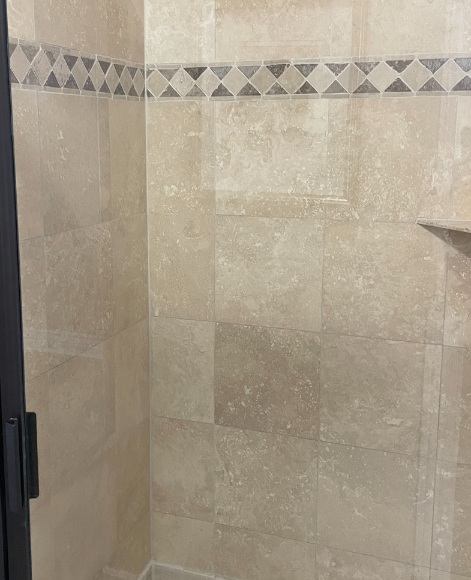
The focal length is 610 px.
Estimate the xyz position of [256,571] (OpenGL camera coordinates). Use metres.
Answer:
(0.04, -0.53, -1.19)

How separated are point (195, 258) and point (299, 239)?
0.64 ft

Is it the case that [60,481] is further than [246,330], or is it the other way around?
[246,330]

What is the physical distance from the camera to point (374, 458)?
1.08 metres

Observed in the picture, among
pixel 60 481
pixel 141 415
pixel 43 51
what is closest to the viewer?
pixel 43 51

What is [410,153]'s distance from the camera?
36.0 inches

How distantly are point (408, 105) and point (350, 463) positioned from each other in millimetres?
610

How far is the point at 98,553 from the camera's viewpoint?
3.41 ft

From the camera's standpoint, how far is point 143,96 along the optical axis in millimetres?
1018

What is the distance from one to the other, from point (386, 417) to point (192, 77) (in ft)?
2.17

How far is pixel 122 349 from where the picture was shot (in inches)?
41.2

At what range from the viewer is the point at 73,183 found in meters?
0.88

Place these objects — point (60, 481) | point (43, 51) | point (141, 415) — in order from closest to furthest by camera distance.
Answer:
1. point (43, 51)
2. point (60, 481)
3. point (141, 415)

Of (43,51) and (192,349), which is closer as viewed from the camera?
(43,51)

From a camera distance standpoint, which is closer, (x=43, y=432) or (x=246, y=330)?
(x=43, y=432)

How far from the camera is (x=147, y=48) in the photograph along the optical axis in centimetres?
100

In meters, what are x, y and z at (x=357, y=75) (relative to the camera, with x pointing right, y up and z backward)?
(0.19, 0.33, -0.94)

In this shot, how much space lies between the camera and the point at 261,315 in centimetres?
110

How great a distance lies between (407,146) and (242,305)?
392mm

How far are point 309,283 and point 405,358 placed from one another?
19 centimetres

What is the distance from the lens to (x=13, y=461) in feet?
2.87

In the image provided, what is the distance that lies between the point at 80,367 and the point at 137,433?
0.23 metres

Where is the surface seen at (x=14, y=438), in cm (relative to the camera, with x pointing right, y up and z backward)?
(-31, -21, -87)
